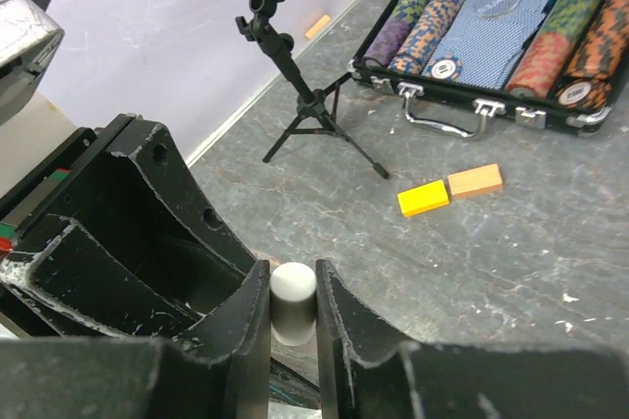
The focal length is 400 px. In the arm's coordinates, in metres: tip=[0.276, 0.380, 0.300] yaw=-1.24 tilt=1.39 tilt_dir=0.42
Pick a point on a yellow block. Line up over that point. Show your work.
Yellow block: pixel (425, 198)
Spot straight below the gripper: (426, 366)
Error right in the image ~ 0.025 m
Error up in the image ~ 0.172 m
Image right, in the arm's axes = (cos(yaw), sin(yaw)) = (cos(-1.24), sin(-1.24)) = (0.325, -0.946)
Image up, in the arm's axes = (-sin(yaw), cos(yaw)) = (0.946, 0.325)
Move = error right * image right + error up * image up = 0.025 * (0.325, -0.946) + 0.172 * (0.946, 0.325) = (0.171, 0.032) m
Target = tip + move = (0.276, 0.380) + (0.171, 0.032) = (0.447, 0.412) m
Length of the move = sqrt(0.171**2 + 0.032**2) = 0.174 m
Lined up before the move (within 0.02 m)? 0.174 >= 0.02, so no
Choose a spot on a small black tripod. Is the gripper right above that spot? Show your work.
Small black tripod: pixel (276, 43)
Spot straight below the gripper: (426, 366)
Error right in the image ~ -0.078 m
Error up in the image ~ 0.295 m
Image right, in the arm's axes = (cos(yaw), sin(yaw)) = (cos(-1.24), sin(-1.24)) = (0.325, -0.946)
Image up, in the arm's axes = (-sin(yaw), cos(yaw)) = (0.946, 0.325)
Move = error right * image right + error up * image up = -0.078 * (0.325, -0.946) + 0.295 * (0.946, 0.325) = (0.254, 0.170) m
Target = tip + move = (0.276, 0.380) + (0.254, 0.170) = (0.530, 0.550) m
Length of the move = sqrt(0.254**2 + 0.170**2) = 0.306 m
Lined up (within 0.02 m)? 0.306 >= 0.02, so no
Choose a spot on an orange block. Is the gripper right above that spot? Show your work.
Orange block: pixel (479, 180)
Spot straight below the gripper: (426, 366)
Error right in the image ~ 0.082 m
Error up in the image ~ 0.178 m
Image right, in the arm's axes = (cos(yaw), sin(yaw)) = (cos(-1.24), sin(-1.24)) = (0.325, -0.946)
Image up, in the arm's axes = (-sin(yaw), cos(yaw)) = (0.946, 0.325)
Move = error right * image right + error up * image up = 0.082 * (0.325, -0.946) + 0.178 * (0.946, 0.325) = (0.195, -0.020) m
Target = tip + move = (0.276, 0.380) + (0.195, -0.020) = (0.471, 0.360) m
Length of the move = sqrt(0.195**2 + (-0.020)**2) = 0.196 m
Lined up (within 0.02 m)? 0.196 >= 0.02, so no
